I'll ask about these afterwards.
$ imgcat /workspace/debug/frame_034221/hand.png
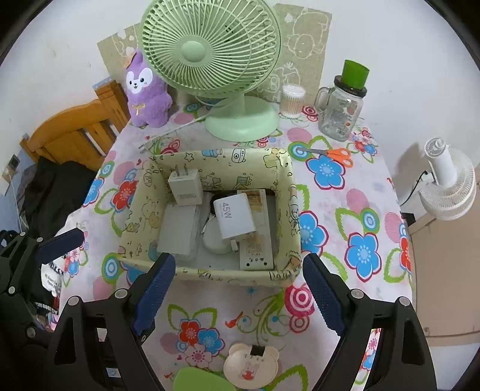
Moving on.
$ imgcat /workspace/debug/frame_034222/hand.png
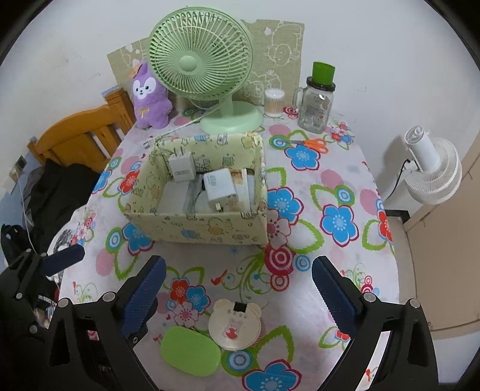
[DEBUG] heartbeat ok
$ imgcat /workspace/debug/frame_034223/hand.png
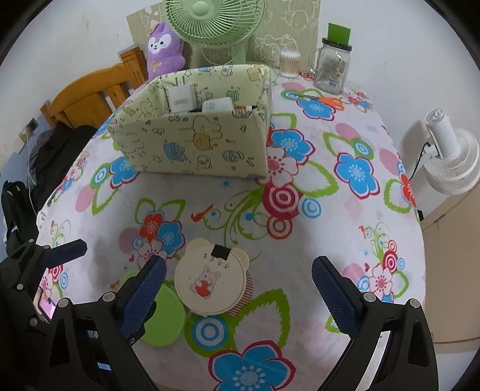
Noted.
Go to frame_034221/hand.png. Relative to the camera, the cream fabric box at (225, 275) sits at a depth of 0.157 m.
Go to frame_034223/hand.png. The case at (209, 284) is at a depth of 0.169 m.
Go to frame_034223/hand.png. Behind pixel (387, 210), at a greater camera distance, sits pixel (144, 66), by 0.250 m.
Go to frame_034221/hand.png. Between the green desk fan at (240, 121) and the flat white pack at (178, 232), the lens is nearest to the flat white pack.
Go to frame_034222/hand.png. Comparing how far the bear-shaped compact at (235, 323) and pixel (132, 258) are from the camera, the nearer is the bear-shaped compact at (235, 323).
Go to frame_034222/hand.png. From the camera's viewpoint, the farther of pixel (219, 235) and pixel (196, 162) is pixel (196, 162).
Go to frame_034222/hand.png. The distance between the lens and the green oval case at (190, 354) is 0.198 m.
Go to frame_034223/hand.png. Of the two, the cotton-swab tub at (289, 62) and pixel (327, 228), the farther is the cotton-swab tub at (289, 62).
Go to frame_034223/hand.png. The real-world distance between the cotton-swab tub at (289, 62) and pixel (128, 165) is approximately 0.447 m.
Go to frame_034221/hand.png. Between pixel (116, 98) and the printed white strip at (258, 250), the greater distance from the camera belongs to pixel (116, 98).
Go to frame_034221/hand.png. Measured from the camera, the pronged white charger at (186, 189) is 0.242 m away.
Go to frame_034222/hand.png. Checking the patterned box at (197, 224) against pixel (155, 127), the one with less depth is the patterned box at (197, 224).
